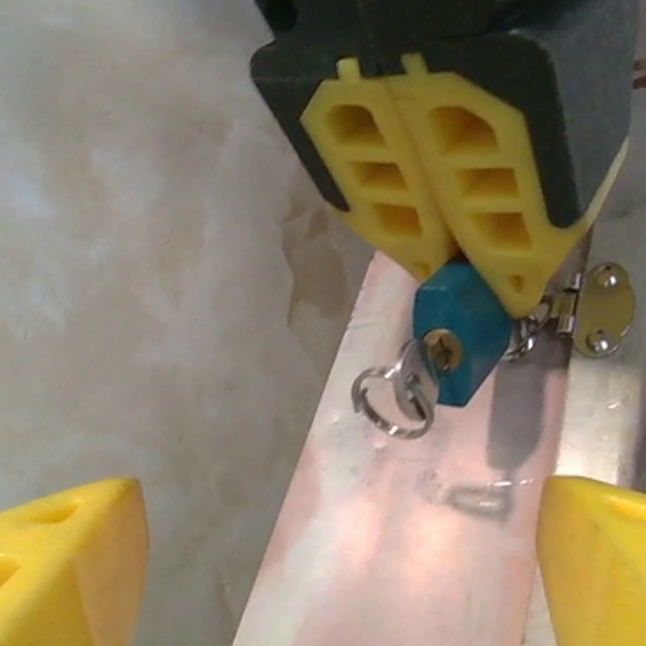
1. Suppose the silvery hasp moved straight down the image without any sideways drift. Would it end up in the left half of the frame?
no
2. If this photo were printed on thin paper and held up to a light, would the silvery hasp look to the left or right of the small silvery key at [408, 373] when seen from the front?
right
